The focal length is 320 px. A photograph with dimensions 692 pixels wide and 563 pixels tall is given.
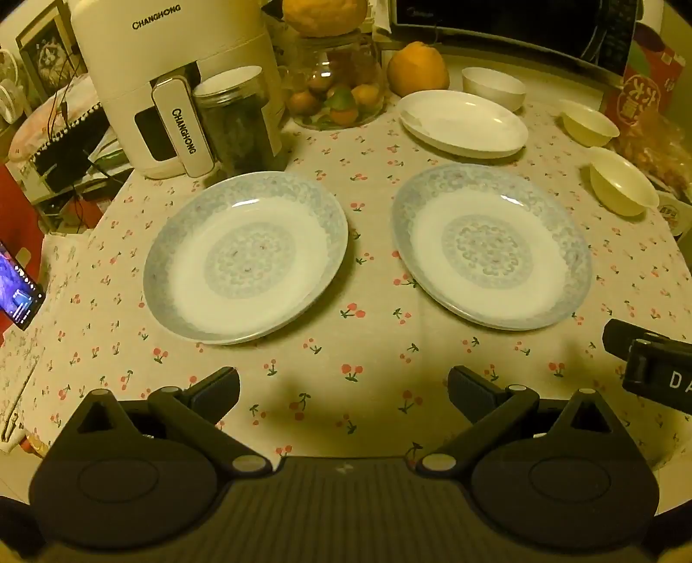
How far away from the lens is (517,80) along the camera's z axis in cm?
37.4

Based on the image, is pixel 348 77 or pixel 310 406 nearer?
pixel 310 406

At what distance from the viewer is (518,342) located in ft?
0.659

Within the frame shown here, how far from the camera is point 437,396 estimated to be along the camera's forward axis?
0.187 meters

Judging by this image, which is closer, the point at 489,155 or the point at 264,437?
the point at 264,437

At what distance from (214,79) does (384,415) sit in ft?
1.072

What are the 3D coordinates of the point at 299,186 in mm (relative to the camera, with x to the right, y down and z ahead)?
(-38, -94, 271)

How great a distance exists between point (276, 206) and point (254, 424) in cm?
18.7

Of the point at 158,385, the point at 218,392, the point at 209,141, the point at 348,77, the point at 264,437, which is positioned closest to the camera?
the point at 218,392

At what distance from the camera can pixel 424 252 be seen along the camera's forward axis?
0.242m

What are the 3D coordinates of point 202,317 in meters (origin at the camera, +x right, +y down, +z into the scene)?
(-0.104, 0.018, 0.223)

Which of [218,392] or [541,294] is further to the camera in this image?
[541,294]

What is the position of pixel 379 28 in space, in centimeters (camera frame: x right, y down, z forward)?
(6.8, -48.6, 43.9)

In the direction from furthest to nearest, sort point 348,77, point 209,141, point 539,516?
point 348,77, point 209,141, point 539,516

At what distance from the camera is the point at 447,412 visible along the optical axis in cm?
18.1

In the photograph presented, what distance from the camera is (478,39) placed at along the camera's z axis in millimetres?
377

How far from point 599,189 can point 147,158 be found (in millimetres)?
539

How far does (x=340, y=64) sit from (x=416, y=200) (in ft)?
0.707

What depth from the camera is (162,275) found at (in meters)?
0.240

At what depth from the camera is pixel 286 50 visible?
0.367m

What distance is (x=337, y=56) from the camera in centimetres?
30.5

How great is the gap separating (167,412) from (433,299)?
190mm

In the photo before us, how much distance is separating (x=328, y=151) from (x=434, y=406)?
0.286m
